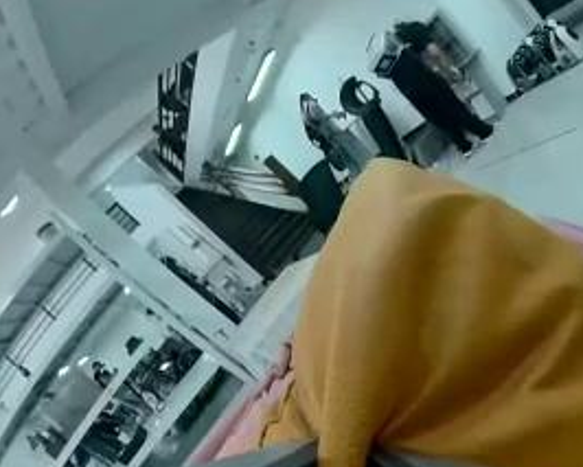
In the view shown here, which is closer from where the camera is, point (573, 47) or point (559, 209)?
point (559, 209)

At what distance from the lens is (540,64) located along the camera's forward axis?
266.4cm

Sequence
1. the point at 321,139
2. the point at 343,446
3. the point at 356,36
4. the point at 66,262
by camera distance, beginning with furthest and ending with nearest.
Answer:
the point at 321,139
the point at 356,36
the point at 66,262
the point at 343,446

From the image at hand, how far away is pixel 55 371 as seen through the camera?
1.987 metres

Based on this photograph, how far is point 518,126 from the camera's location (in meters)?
2.483

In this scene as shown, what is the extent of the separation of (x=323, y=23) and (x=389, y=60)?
1.549 metres

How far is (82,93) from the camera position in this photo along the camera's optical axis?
2.536m

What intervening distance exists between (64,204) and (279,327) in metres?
1.930

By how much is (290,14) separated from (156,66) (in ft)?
7.099

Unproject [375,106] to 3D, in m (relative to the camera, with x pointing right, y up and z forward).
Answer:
(0.381, 0.608, 1.508)

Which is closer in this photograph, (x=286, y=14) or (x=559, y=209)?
(x=559, y=209)

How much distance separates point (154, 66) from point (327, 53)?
228.4 cm

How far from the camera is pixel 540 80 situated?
273.6 centimetres

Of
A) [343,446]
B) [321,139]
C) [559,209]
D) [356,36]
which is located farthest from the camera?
[321,139]

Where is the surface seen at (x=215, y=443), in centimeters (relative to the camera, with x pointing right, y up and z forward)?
(-9.8, -24.4, 34.8)

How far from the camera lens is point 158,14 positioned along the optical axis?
103.73 inches

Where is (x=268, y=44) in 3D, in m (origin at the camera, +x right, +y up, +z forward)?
(-0.385, 2.685, 4.568)

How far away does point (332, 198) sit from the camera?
219.6 cm

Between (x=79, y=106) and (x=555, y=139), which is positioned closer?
(x=555, y=139)

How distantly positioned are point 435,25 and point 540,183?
7.609ft

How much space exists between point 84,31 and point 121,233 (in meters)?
1.484

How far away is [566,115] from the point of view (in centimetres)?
193.1

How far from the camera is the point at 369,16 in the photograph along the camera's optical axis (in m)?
3.453
